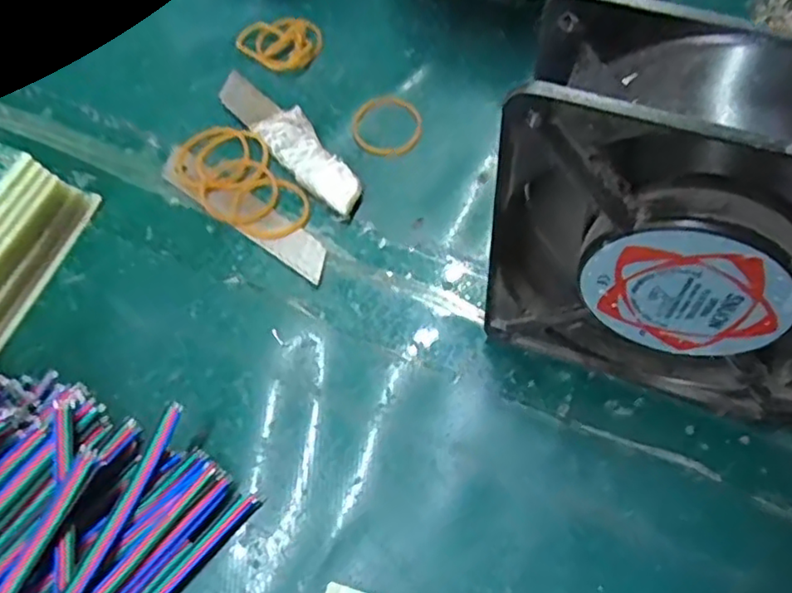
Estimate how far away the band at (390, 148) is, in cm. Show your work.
Endpoints: (351, 126), (423, 126)
Physical size: about 3.3 cm
Size in pixels = 423 - 351 = 72 px
Focal length: about 630 px
Depth = focal length * physical size / size in pixels = 630 * 3.3 / 72 = 28.9 cm
